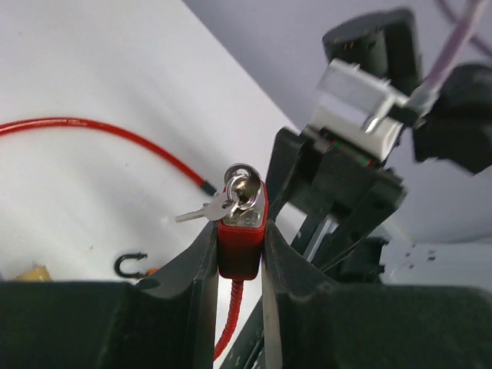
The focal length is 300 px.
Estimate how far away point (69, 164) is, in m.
0.399
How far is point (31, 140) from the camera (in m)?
0.385
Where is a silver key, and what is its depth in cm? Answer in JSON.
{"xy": [214, 211], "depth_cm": 11.5}
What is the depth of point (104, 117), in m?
0.450
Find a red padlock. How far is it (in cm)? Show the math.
Location: (241, 230)
Endpoints: (218, 226), (264, 233)
Apparent size = sqrt((264 - 218)^2 + (233 - 226)^2) = 47 px
Actual size: about 1.7 cm
Depth = focal length * actual size / apparent size = 300 * 1.7 / 47 = 10.9 cm
